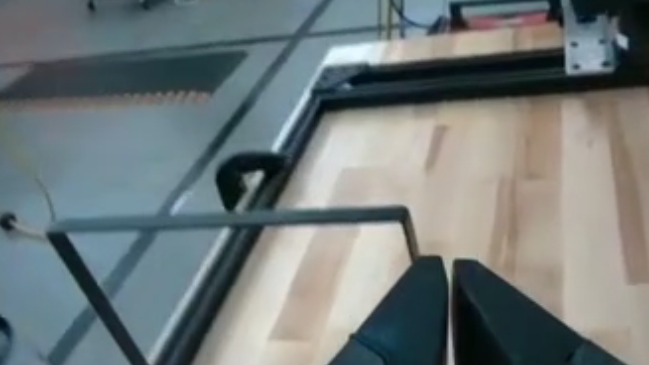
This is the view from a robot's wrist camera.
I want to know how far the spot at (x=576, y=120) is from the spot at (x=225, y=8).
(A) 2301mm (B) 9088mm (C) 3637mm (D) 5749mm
(C)
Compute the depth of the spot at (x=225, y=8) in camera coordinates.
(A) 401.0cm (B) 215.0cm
(A)
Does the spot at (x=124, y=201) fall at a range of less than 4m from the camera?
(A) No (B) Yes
(B)
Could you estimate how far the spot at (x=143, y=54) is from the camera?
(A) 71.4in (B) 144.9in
(B)
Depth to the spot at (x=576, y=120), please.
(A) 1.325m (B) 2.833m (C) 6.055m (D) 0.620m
(D)
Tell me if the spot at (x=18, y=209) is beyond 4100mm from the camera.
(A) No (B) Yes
(A)
